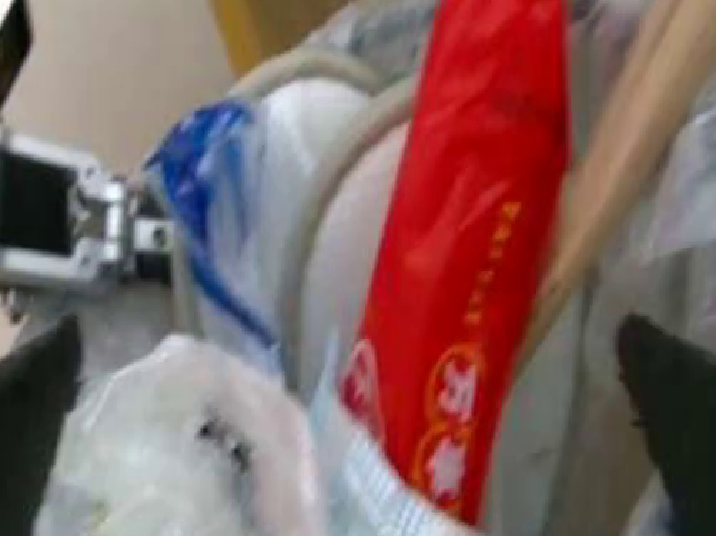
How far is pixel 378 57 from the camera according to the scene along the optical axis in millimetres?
257

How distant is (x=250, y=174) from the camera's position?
9.89 inches

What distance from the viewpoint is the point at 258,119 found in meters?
0.25

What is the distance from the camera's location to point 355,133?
237mm

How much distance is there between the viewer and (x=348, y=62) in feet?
0.84

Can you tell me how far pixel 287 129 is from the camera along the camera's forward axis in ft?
0.82

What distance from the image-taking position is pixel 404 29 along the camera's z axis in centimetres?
25.9

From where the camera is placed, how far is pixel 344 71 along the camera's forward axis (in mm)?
253
